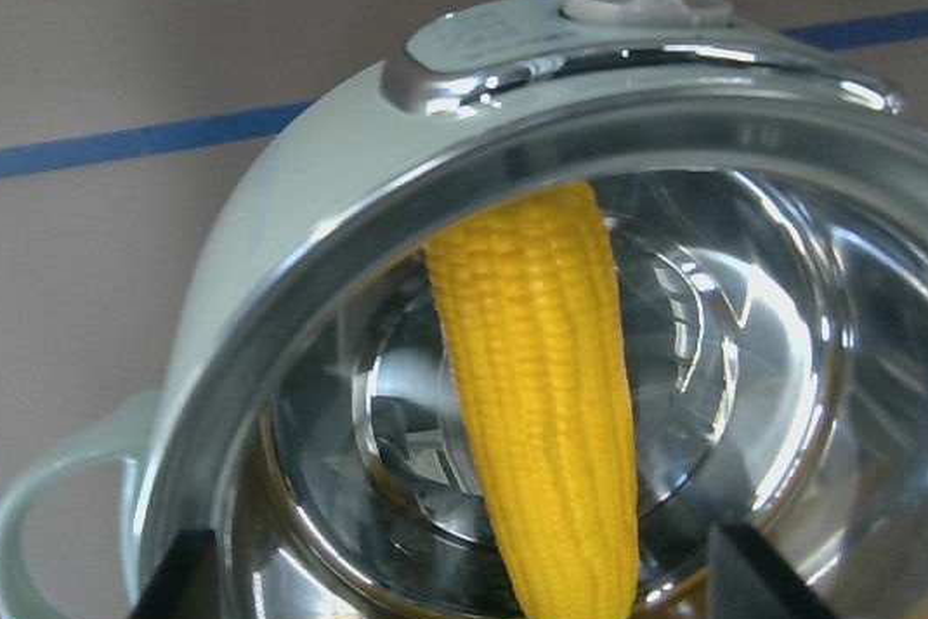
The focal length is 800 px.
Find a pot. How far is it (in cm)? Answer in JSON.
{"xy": [715, 163], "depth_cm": 15.9}
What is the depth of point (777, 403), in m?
0.27
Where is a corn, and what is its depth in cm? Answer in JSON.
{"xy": [522, 281], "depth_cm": 19.8}
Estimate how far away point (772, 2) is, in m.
0.27
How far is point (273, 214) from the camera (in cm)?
16.6
